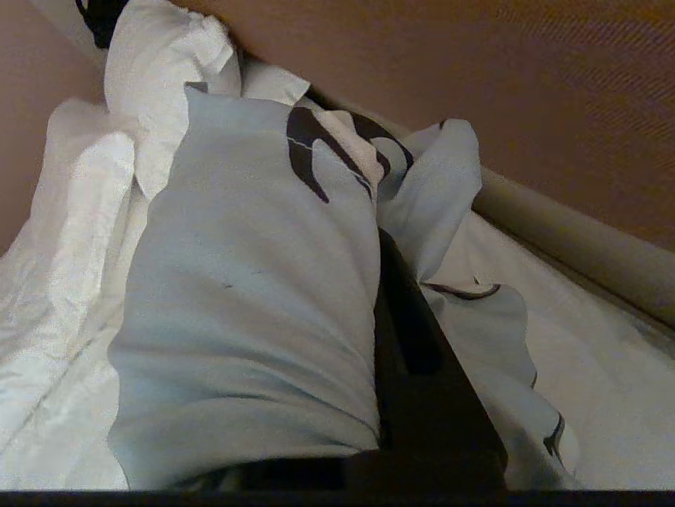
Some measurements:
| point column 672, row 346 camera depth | 48.9 centimeters. |
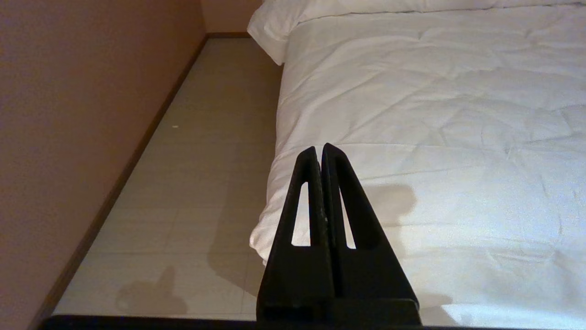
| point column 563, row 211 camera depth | 40.6 centimeters. |
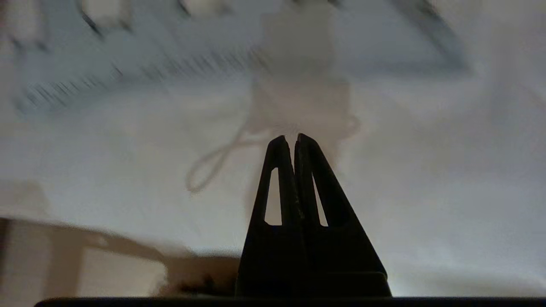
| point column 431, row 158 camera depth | 29.8 centimeters. |
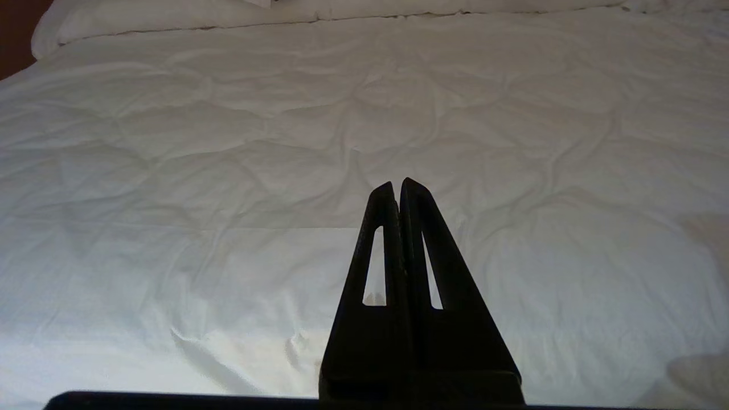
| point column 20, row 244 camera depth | 44.5 centimeters. |
